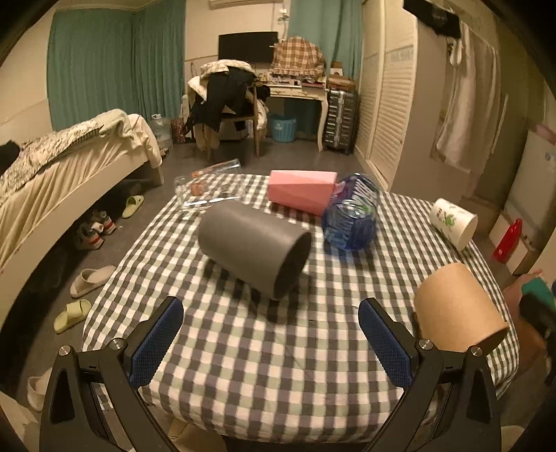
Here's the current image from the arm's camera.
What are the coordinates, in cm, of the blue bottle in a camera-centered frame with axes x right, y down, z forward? (8.8, -2.6, 22.2)
